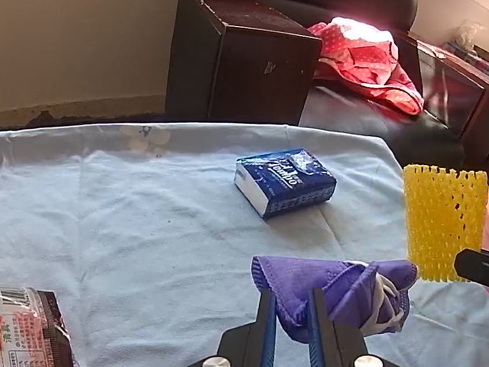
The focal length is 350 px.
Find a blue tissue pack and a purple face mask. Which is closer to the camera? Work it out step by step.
Blue tissue pack: at (278, 182), depth ≈ 28.3 cm
Purple face mask: at (366, 297), depth ≈ 13.2 cm
Depths: 13.2 < 28.3
Answer: purple face mask
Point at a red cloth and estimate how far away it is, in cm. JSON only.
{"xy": [359, 54], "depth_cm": 91.4}
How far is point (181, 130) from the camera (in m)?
0.326
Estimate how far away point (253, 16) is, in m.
0.608
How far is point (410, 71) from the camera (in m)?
1.074
